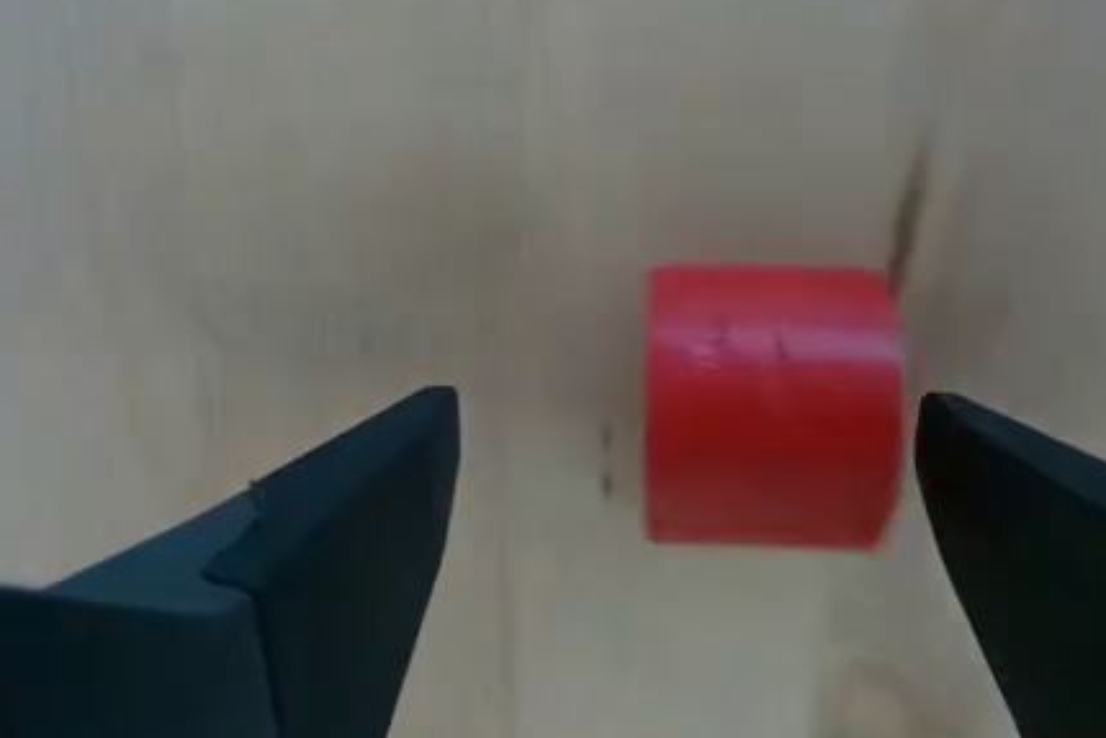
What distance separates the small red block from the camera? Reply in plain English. Looks like 10.1 cm.
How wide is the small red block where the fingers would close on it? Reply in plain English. Looks like 3.0 cm.
